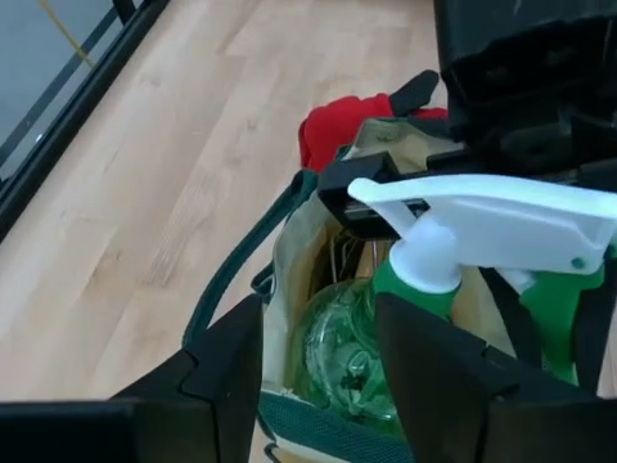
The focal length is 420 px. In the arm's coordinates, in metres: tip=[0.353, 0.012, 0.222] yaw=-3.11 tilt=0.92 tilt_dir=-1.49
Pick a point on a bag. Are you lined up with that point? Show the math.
Bag: at (318, 436)
Going straight down, the gripper lands at: (313, 393)
Error right in the image: about 0.001 m
Error up in the image: about -0.019 m
Image right, in the arm's axes = (cos(yaw), sin(yaw)) = (cos(-3.11), sin(-3.11)) = (-1.000, -0.032)
Image up, in the arm's axes = (-sin(yaw), cos(yaw)) = (0.032, -1.000)
Move = error right * image right + error up * image up = 0.001 * (-1.000, -0.032) + (-0.019) * (0.032, -1.000) = (-0.002, 0.019) m
Target = tip + move = (0.353, 0.012) + (-0.002, 0.019) = (0.351, 0.031) m
Distance to move = sqrt((-0.002)^2 + 0.019^2) = 0.019 m
Lined up (within 0.02 m)? 0.019 < 0.02, so yes
